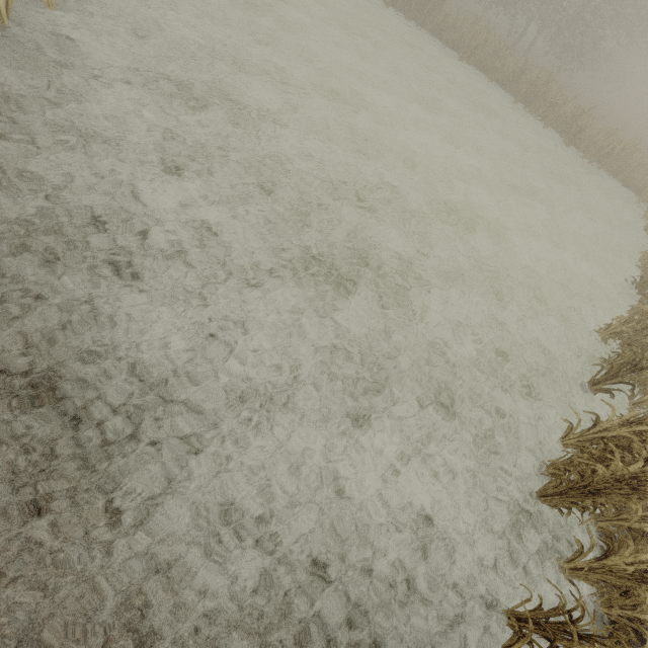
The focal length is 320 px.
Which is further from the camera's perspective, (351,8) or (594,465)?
(351,8)

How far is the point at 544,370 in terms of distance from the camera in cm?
707

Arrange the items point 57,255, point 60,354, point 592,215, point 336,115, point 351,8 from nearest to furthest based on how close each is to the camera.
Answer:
1. point 60,354
2. point 57,255
3. point 336,115
4. point 592,215
5. point 351,8

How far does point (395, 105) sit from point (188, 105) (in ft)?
28.7

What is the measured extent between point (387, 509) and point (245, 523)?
5.81ft

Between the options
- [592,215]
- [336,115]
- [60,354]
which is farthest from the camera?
[592,215]

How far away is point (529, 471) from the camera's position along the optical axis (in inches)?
210

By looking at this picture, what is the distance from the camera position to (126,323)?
13.0 feet

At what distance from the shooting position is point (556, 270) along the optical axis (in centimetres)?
1023

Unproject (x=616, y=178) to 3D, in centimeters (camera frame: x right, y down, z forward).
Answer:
(1772, -881, 1966)

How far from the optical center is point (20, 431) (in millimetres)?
3049

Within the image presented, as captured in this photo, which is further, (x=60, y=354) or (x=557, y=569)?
(x=557, y=569)

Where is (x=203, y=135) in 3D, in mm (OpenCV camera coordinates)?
(-2424, -3784, 6492)

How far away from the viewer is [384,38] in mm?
16938

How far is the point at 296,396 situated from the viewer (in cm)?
439

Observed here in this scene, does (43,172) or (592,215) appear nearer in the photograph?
(43,172)

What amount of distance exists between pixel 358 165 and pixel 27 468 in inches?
341

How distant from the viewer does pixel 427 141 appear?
11.8 meters

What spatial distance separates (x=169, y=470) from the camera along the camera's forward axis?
11.1ft

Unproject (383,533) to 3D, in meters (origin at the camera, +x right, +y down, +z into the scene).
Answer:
(0.71, 2.52, 3.90)

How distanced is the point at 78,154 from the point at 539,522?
8.98 m
